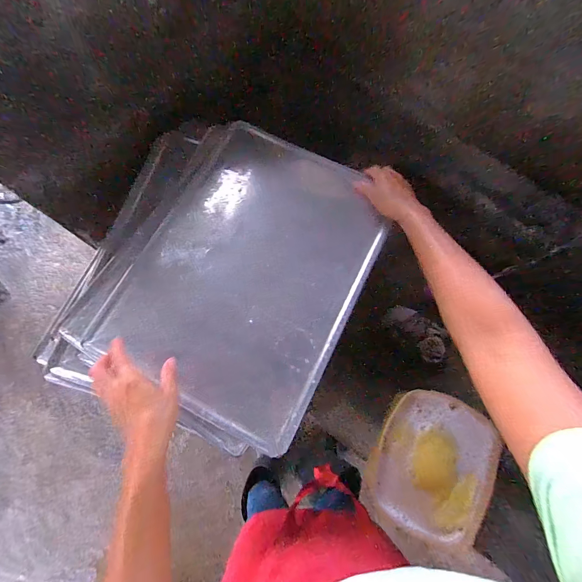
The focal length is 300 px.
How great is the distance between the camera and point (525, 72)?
0.512 m

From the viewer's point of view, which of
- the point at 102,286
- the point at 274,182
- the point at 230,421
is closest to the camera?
the point at 230,421

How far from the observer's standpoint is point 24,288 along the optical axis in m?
1.289

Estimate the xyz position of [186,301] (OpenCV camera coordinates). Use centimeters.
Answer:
(-15.8, 1.5, 45.0)

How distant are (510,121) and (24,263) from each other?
175.9 cm

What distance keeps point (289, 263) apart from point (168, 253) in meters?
0.192

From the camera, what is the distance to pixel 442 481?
1.504 ft

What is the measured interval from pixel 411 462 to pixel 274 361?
0.902 ft

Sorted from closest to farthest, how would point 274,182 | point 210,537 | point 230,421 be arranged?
point 230,421 → point 274,182 → point 210,537

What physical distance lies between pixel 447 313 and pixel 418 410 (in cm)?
20.6

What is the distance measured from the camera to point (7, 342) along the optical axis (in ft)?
4.113

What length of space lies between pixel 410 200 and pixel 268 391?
34.5 cm

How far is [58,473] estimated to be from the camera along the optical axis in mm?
1074

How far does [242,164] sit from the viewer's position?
20.24 inches

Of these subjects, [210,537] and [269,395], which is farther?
[210,537]

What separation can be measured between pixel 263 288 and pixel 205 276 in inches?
3.64

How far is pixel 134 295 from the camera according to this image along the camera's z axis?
44.9 cm

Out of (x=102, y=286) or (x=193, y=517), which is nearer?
(x=102, y=286)

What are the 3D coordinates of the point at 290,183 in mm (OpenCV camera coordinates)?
(-1, -189, 525)

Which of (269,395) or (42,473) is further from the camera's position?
(42,473)

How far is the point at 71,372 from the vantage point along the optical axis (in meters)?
0.440

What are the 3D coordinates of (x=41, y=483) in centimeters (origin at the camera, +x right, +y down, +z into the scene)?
(-87.8, 67.8, 105.0)

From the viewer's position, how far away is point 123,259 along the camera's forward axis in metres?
0.469
